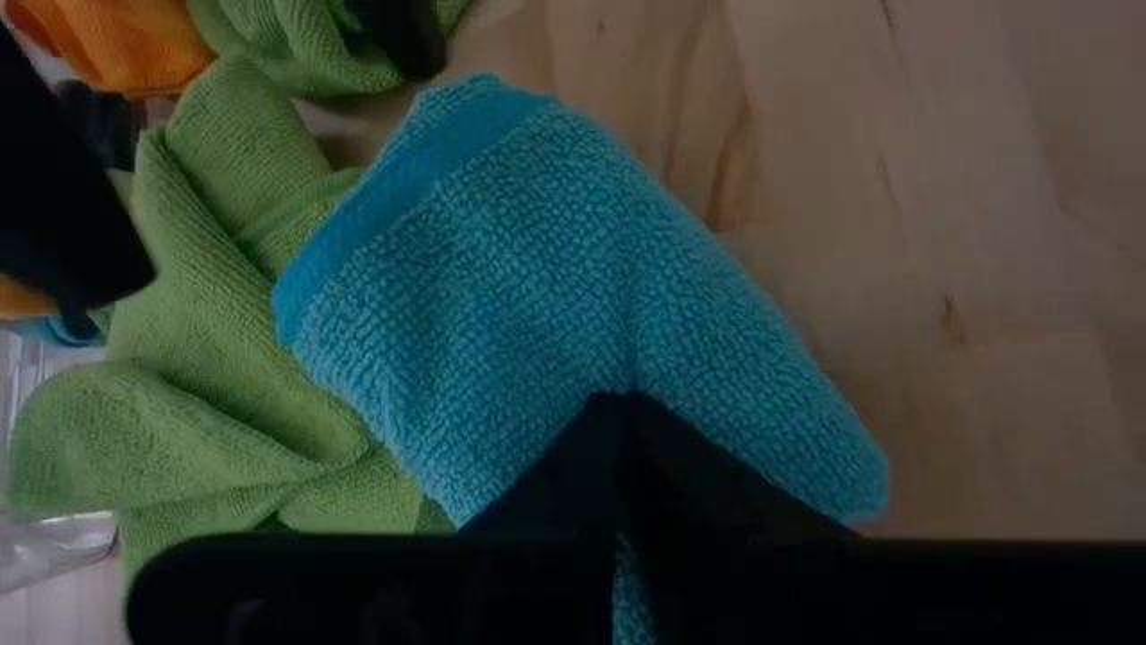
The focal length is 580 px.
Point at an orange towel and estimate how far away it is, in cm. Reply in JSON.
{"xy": [129, 43], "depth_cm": 23.3}
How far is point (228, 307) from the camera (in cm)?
16.0
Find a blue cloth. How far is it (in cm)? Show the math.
Location: (511, 283)
Endpoints: (444, 506), (715, 239)
Size in the image = √((715 - 444)² + (506 - 239)²) = 380 px
Actual size ≈ 6.9 cm
Depth = focal length × actual size / size in the image = 580 × 6.9 / 380 = 10.5 cm
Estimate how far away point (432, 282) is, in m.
0.10
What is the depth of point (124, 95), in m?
0.25
